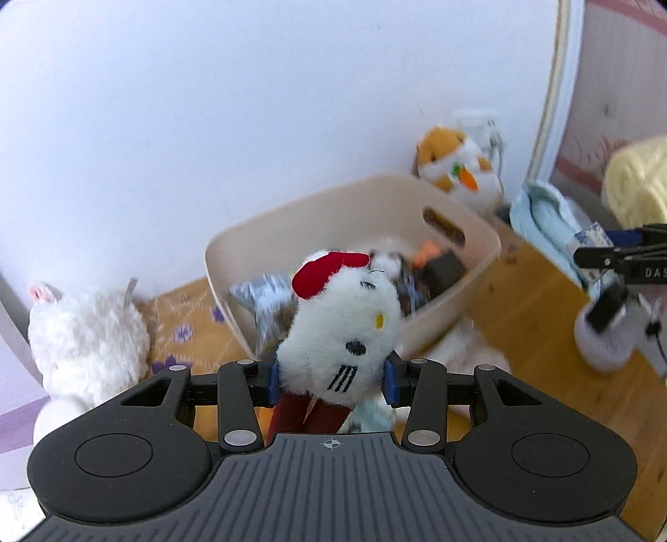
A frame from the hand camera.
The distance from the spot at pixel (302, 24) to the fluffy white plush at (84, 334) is 17 inches.
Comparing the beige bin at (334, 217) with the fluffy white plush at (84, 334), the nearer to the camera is the fluffy white plush.
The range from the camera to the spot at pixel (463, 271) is 12 inches.
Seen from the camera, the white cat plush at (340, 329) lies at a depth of 5 inches.
